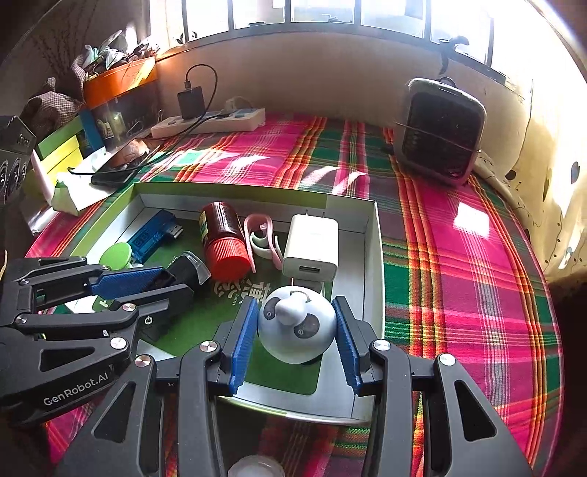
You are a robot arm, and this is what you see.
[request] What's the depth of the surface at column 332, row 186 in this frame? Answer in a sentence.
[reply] I'd say 23.8 centimeters.
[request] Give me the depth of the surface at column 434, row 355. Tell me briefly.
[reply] About 11.5 centimeters.
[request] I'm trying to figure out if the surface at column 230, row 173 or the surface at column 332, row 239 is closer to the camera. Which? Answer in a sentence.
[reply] The surface at column 332, row 239 is the nearer one.
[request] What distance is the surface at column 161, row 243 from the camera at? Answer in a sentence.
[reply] The depth is 18.0 centimeters.
